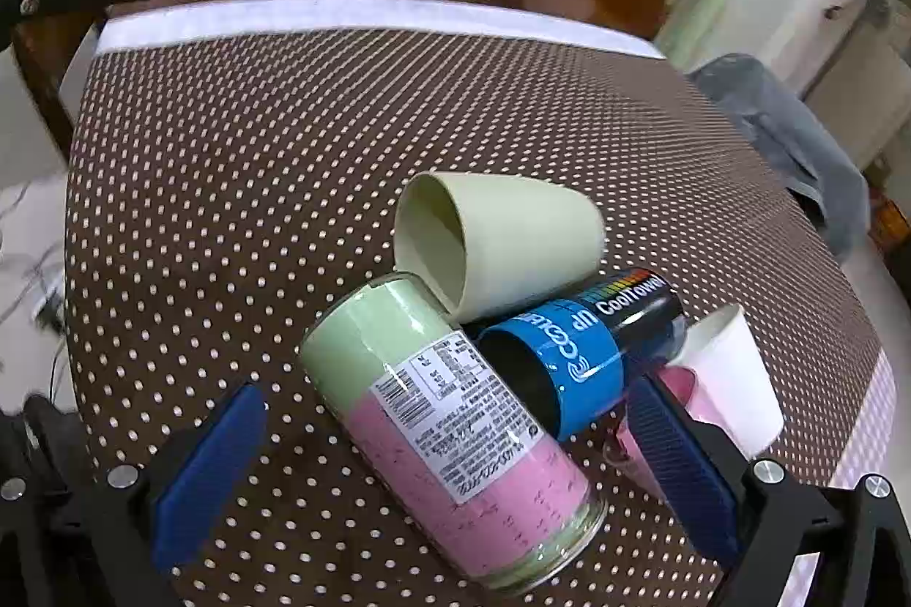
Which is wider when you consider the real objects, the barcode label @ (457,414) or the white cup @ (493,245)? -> the white cup
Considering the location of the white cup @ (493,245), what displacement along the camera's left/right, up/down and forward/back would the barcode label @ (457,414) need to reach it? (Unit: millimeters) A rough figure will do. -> 17 millimetres right, 59 millimetres up, 47 millimetres forward
